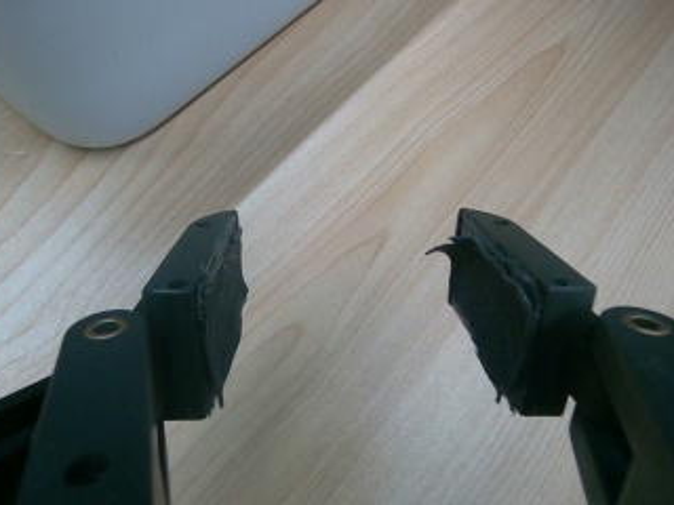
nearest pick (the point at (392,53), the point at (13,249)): The point at (13,249)
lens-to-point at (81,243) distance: 0.159 m
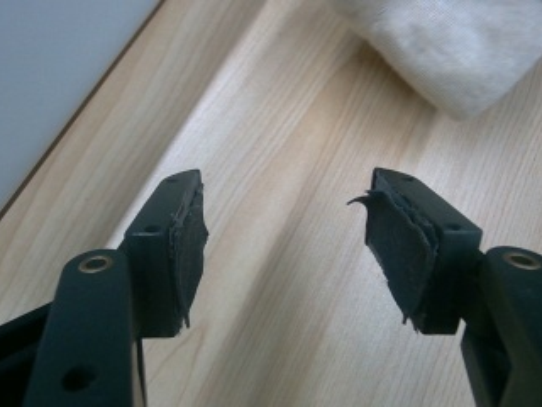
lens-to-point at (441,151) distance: 0.165 m
